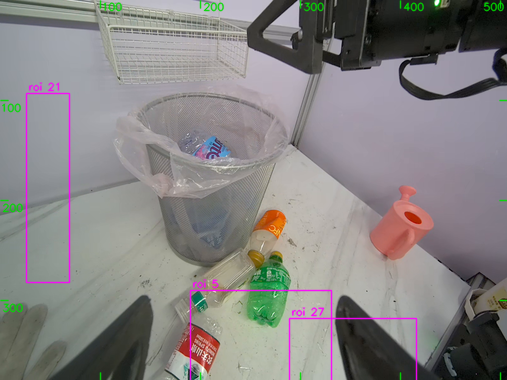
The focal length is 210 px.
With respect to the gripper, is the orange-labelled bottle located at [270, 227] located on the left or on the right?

Right.

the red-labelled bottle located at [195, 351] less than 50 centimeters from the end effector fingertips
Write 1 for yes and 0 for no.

1

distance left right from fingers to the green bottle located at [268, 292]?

Right 4.6 centimeters.

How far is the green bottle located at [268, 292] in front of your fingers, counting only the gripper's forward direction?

Approximately 22.3 centimeters.

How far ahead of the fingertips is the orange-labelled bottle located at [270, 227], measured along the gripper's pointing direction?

Approximately 36.4 centimeters.

